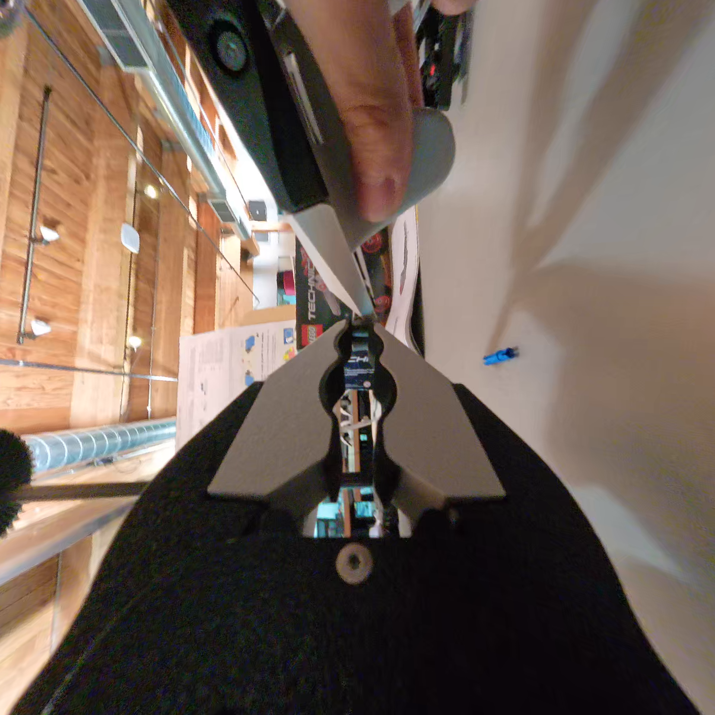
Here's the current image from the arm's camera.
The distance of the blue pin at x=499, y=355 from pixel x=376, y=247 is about 35.4 centimeters.
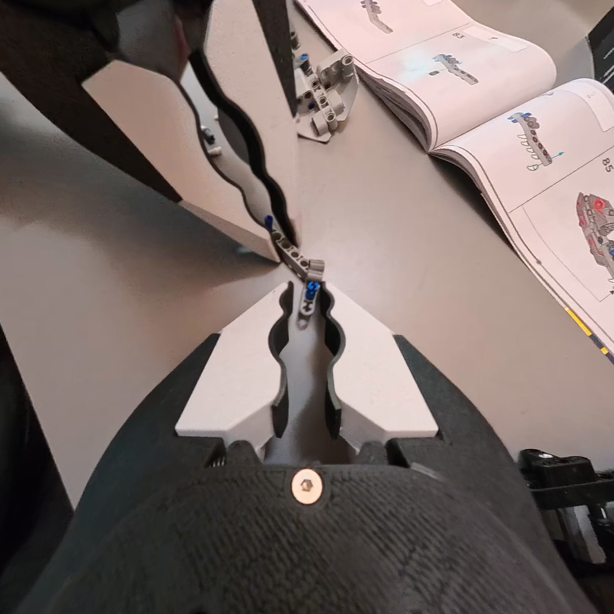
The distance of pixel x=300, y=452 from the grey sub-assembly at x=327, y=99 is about 22.8 centimeters.
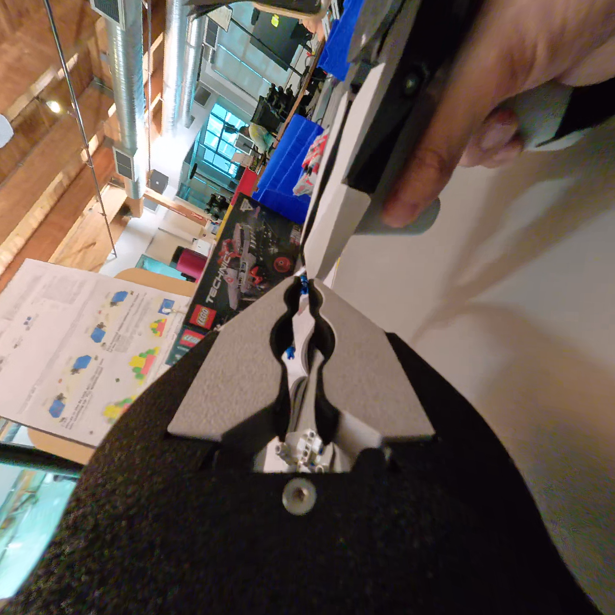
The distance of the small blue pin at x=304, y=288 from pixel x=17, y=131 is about 522.9 centimeters.
